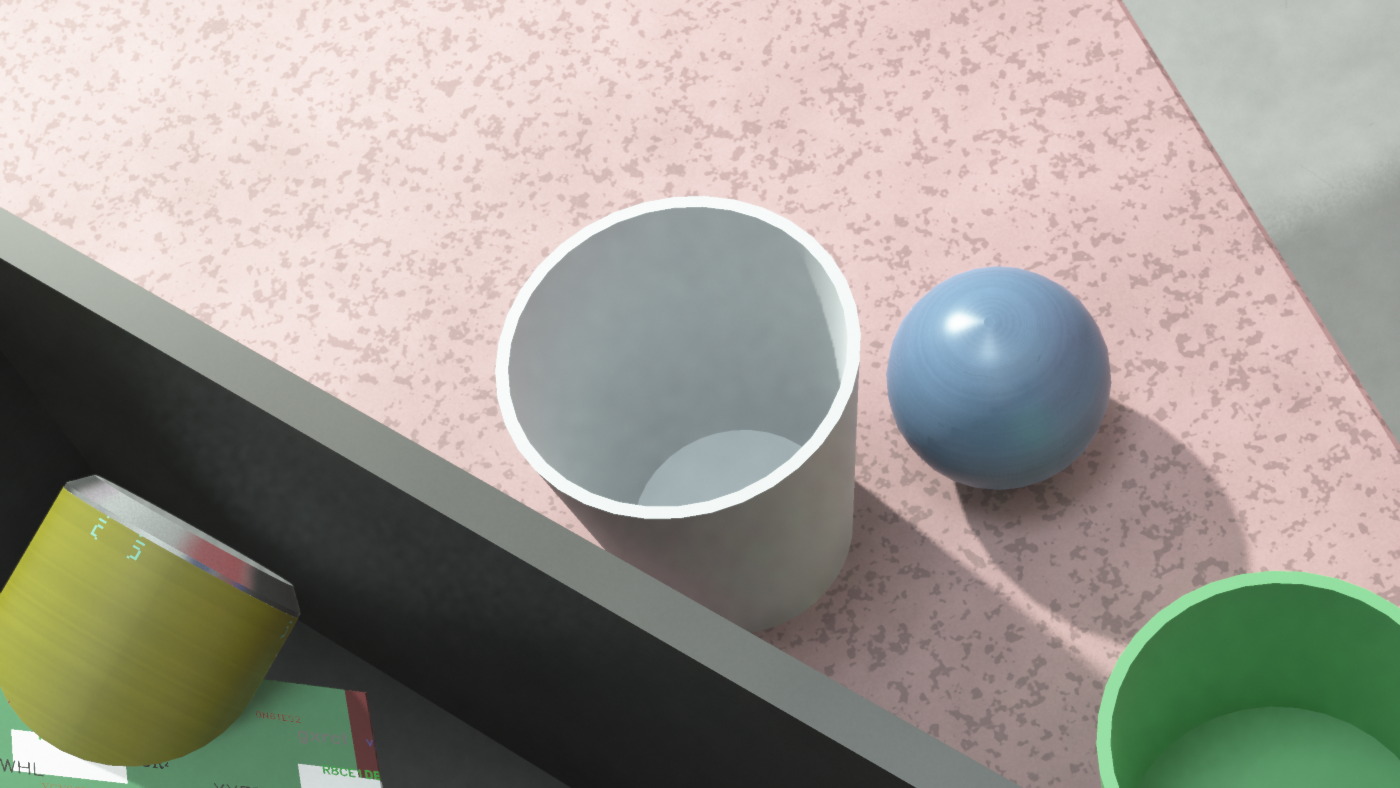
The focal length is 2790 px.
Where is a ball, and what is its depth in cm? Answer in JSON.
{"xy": [998, 378], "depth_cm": 68.1}
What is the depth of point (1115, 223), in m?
0.759
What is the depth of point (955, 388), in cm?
68.5
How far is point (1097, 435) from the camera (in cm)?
72.9
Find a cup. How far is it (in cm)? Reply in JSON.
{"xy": [694, 399], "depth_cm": 73.1}
